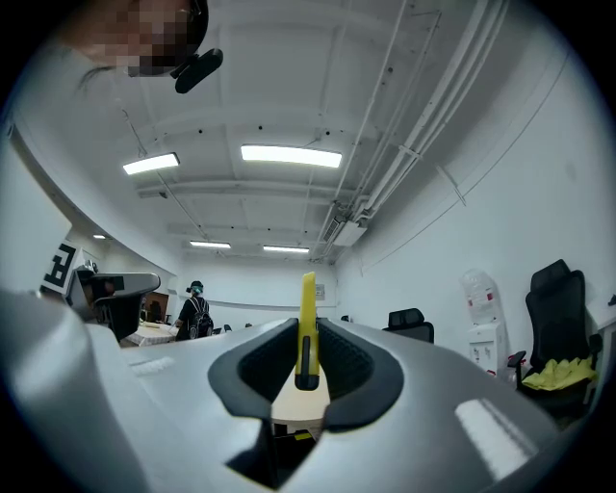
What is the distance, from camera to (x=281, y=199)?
2.981 metres

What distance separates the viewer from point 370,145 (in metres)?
2.137

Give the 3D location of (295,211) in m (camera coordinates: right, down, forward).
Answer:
(-0.323, -0.852, 3.530)

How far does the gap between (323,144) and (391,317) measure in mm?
2703

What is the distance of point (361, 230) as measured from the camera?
123.55 inches

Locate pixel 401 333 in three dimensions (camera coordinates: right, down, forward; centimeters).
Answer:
(91.8, 86.2, 114.1)

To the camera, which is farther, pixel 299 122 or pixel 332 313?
pixel 332 313

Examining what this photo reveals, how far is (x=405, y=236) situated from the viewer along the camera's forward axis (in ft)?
7.063

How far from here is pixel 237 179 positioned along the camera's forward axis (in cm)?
268.6

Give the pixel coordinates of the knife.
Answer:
(308,332)

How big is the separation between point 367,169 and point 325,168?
785 millimetres

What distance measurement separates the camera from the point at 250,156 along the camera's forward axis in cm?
154.7

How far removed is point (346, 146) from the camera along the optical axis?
221.8 cm

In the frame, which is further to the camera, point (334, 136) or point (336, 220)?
point (336, 220)

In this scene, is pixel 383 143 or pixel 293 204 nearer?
pixel 383 143

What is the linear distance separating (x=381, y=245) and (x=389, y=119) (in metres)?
2.311

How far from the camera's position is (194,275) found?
4487 millimetres

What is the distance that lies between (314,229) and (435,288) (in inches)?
128.32
